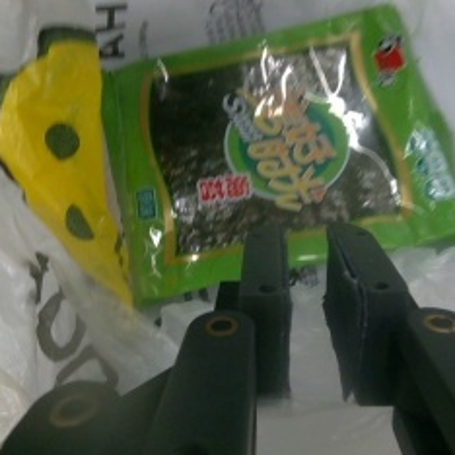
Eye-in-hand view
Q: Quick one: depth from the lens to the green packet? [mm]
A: 170 mm
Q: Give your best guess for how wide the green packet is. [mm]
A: 128 mm
